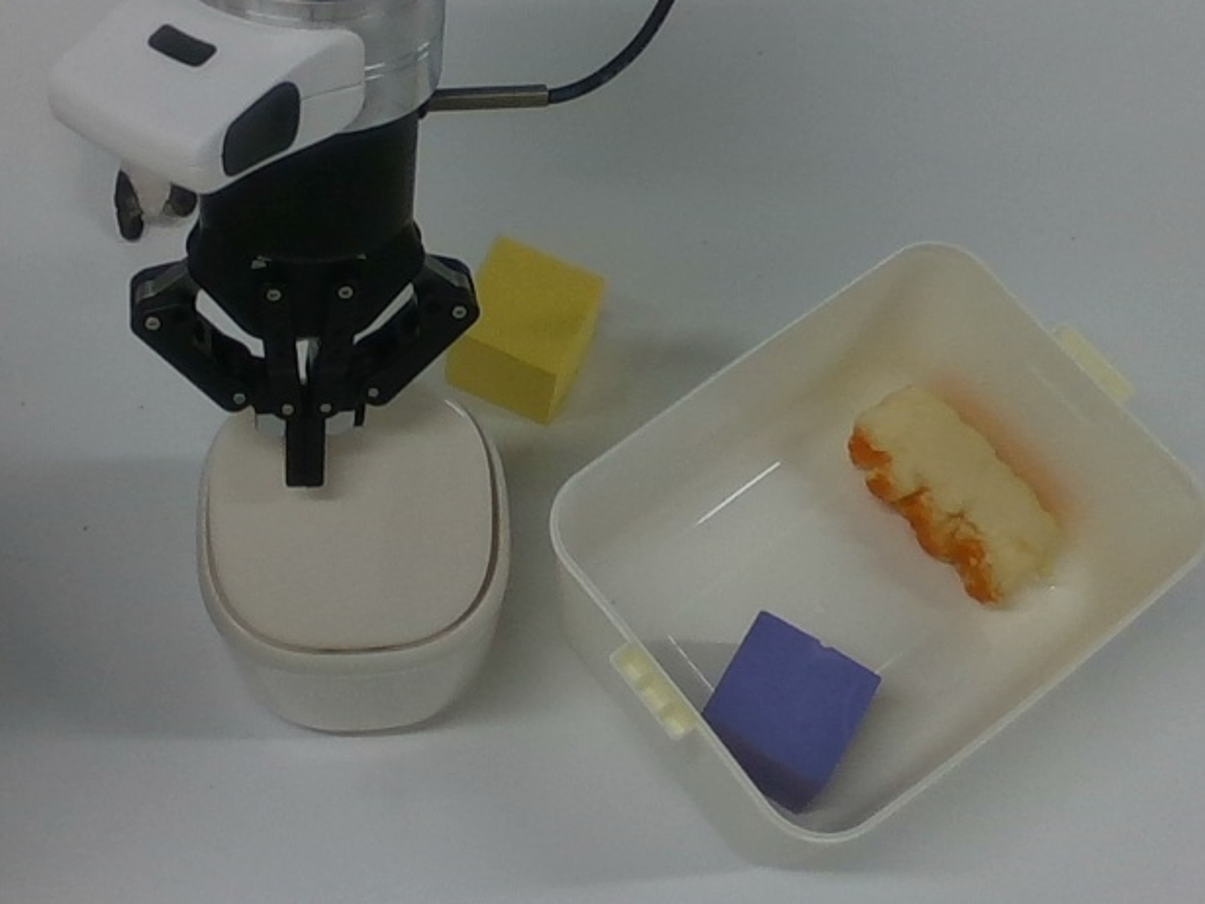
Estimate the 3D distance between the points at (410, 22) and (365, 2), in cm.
2.0
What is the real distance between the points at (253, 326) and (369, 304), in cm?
4.2
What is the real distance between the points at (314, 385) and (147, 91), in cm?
17.1
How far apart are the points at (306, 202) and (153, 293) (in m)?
0.085
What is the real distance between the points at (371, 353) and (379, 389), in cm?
1.8
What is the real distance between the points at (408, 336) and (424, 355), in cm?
1.0
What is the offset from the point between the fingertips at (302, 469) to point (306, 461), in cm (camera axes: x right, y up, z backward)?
0.2, 0.4, 0.8
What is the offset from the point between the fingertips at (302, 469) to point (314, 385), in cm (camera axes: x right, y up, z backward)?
0.9, 3.4, 4.3
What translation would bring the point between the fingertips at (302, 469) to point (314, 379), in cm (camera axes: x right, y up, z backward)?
0.9, 3.6, 4.5
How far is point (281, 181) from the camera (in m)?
0.561
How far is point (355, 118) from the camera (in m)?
0.542
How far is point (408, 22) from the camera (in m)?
0.532
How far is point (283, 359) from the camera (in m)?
0.633
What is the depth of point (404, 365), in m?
0.649
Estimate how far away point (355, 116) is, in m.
0.542
